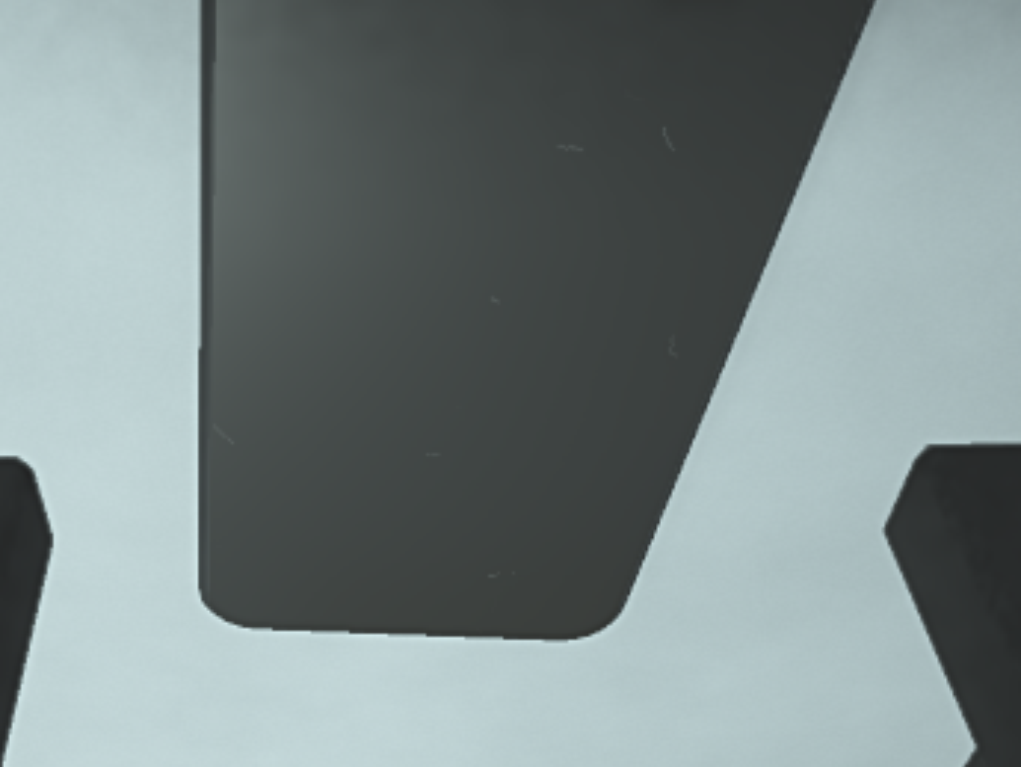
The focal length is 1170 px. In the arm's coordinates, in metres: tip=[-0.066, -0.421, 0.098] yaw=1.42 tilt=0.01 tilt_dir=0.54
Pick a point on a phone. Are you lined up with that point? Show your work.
Phone: pixel (504, 128)
Spot straight below the gripper: (434, 170)
Gap right in the image ≈ 0.008 m
Gap up in the image ≈ 0.005 m
Image right, in the arm's axes = (cos(yaw), sin(yaw)) = (cos(1.42), sin(1.42)) = (0.150, 0.989)
Image up, in the arm's axes = (-sin(yaw), cos(yaw)) = (-0.989, 0.150)
Move = gap right × image right + gap up × image up = 0.008 × (0.150, 0.989) + 0.005 × (-0.989, 0.150) = (-0.004, 0.009) m
Target = tip + move = (-0.066, -0.421) + (-0.004, 0.009) = (-0.070, -0.412) m
Distance to move = √((-0.004)² + 0.009²) = 0.010 m
Lined up (within 0.02 m)? 0.010 < 0.02, so yes
